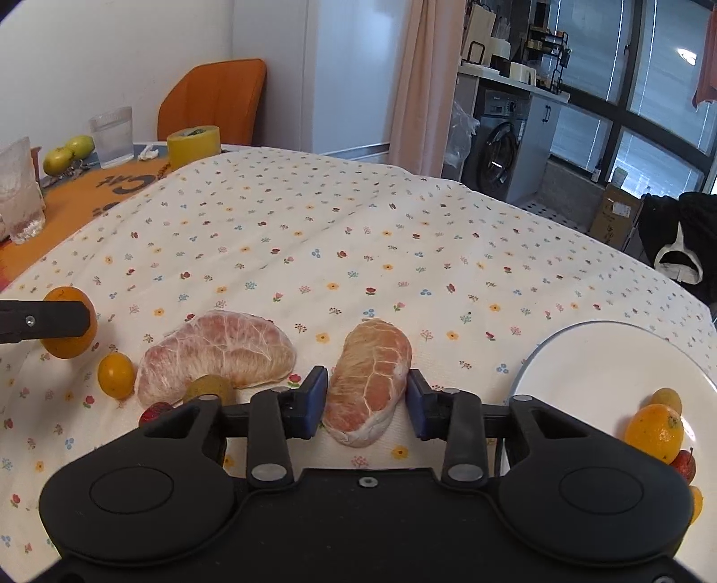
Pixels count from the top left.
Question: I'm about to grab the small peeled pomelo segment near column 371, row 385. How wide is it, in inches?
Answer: I'd say 1.2in.

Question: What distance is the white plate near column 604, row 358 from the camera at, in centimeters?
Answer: 15.9cm.

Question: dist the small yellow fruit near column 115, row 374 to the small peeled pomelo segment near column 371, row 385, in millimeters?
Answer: roughly 133mm

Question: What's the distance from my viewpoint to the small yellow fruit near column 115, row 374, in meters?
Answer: I'd estimate 0.133m.

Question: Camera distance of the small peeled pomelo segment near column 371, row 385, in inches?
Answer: That's 5.0in.

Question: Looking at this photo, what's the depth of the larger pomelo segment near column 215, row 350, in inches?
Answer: Around 6.2in.

